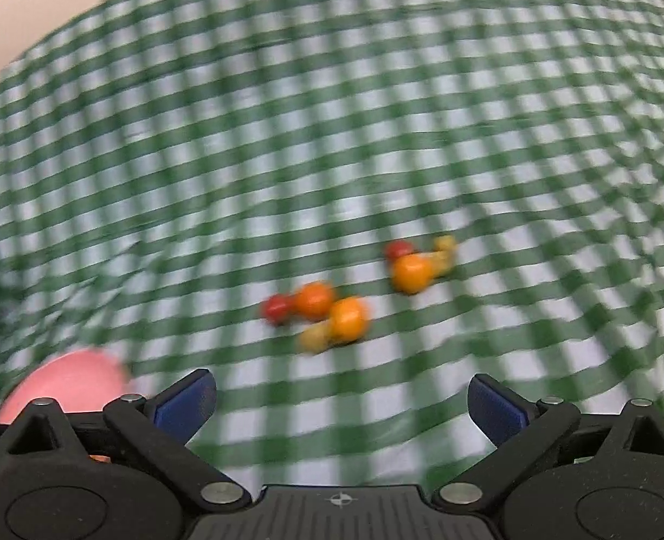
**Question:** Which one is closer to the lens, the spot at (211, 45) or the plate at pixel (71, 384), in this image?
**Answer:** the plate at pixel (71, 384)

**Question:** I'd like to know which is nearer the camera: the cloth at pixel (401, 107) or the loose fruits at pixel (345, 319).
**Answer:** the loose fruits

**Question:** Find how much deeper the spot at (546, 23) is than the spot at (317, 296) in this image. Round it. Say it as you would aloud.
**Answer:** thirteen centimetres

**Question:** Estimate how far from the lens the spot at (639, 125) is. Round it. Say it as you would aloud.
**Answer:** forty-six centimetres

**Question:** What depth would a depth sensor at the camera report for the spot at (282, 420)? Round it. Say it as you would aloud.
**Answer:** thirty-two centimetres

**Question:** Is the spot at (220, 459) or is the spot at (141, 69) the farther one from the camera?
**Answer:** the spot at (141, 69)

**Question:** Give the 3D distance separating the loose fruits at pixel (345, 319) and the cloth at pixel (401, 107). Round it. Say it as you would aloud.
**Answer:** thirty-six centimetres

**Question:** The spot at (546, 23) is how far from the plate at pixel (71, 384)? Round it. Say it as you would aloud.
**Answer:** eighty-eight centimetres

